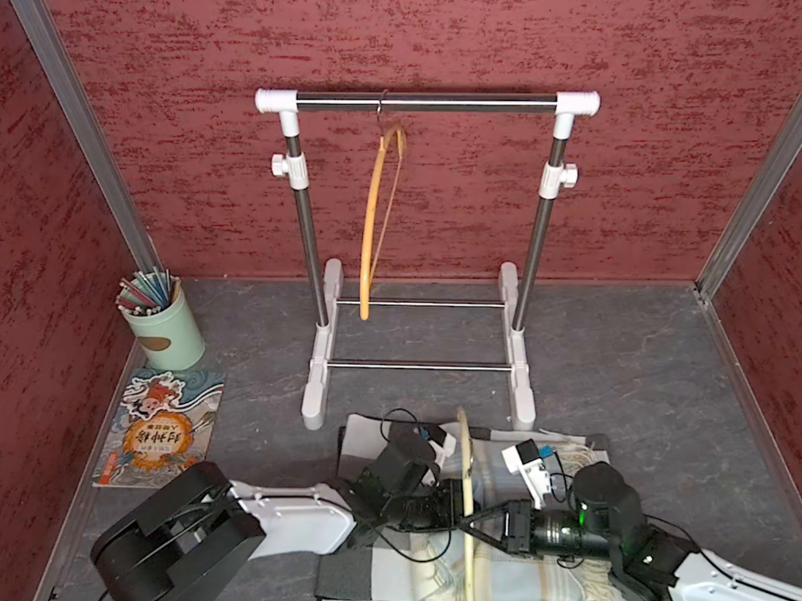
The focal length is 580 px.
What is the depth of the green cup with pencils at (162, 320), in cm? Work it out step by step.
Real size ≈ 11.4 cm
Opposite edges: (135, 334), (190, 306)
Apparent size = sqrt((190 - 135)^2 + (334 - 306)^2) = 62 px
Distance = focal length * real size / apparent size = 580 * 11.4 / 62 = 106.6 cm
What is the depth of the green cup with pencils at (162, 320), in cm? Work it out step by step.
Real size ≈ 19.3 cm
Opposite edges: (138, 272), (186, 368)
Apparent size = sqrt((186 - 138)^2 + (368 - 272)^2) = 107 px
Distance = focal length * real size / apparent size = 580 * 19.3 / 107 = 104.6 cm
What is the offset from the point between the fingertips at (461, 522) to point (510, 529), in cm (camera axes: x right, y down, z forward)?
5.6, -0.9, -5.2
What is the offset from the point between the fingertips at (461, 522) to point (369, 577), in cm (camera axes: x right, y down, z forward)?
-12.8, 10.3, 6.9
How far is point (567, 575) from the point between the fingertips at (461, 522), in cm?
18.9
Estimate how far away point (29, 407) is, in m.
0.858
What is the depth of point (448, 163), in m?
1.040
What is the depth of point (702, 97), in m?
0.949
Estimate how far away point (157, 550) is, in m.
0.431
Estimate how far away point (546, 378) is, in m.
1.078
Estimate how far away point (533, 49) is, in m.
0.883
